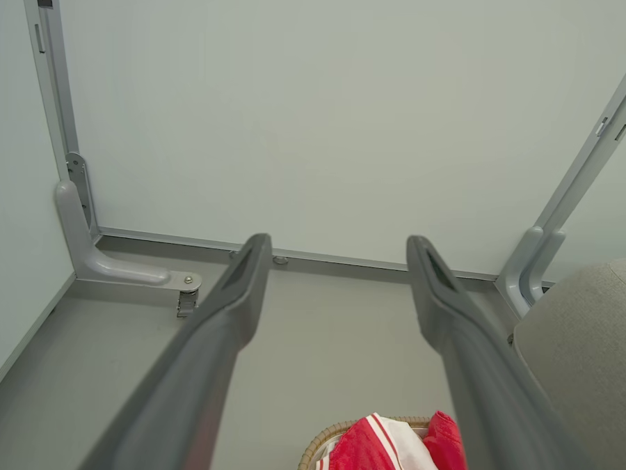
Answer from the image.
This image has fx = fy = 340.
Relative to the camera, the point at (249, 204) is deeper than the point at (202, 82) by 11.4 cm.
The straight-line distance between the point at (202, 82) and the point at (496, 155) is 53.2 cm.
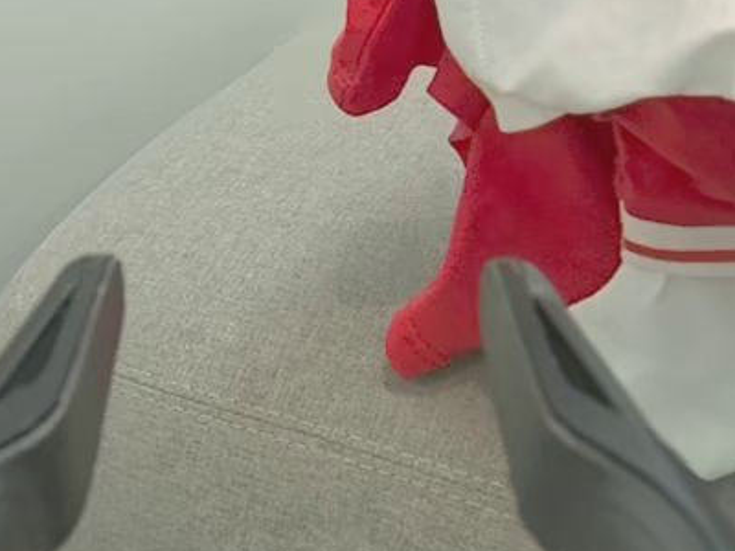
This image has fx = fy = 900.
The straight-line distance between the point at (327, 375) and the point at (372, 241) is 8.0 cm.
